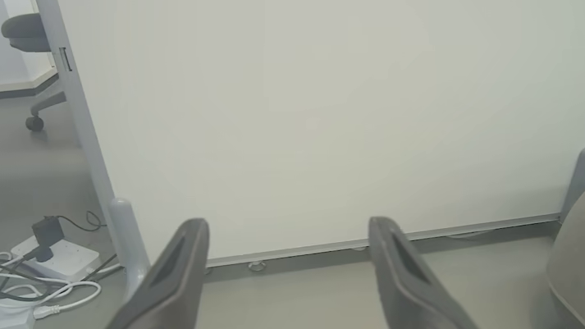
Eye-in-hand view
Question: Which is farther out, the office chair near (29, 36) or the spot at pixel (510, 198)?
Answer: Farther: the office chair near (29, 36)

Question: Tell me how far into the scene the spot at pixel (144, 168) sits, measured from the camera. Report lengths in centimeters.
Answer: I'd estimate 70.2 centimeters.

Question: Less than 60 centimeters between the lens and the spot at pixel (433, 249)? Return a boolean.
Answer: False

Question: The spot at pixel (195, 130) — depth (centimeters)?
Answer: 68.5 centimeters or so.

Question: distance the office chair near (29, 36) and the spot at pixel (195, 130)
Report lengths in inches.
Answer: Looks like 52.6 inches.

